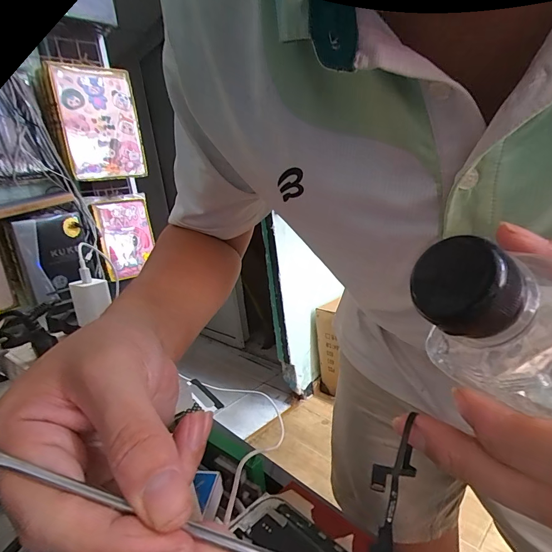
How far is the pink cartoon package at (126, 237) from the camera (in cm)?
104.2
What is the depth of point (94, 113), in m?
0.888
